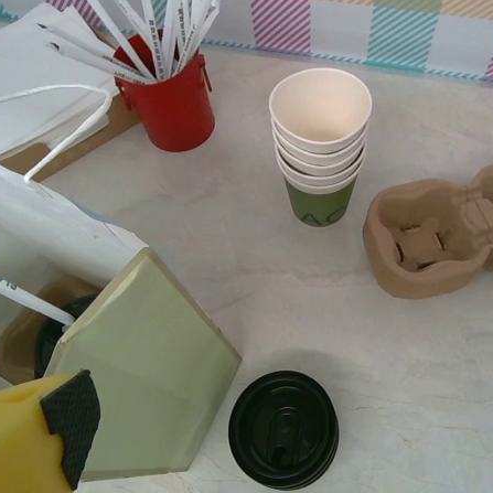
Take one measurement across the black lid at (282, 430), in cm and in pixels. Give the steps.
Physical size ≈ 9.0 cm
Edge pixels: (229, 430), (338, 430)
Size in the image = 338 - 229 = 109 px
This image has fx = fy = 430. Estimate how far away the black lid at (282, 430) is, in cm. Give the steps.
Distance from the camera = focal length × physical size / size in the image = 430 × 9.0 / 109 = 35.5 cm
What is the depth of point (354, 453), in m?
0.39
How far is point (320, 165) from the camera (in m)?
0.38
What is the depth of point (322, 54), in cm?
66.7
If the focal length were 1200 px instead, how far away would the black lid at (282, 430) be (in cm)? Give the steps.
Distance from the camera = focal length × physical size / size in the image = 1200 × 9.0 / 109 = 99.1 cm
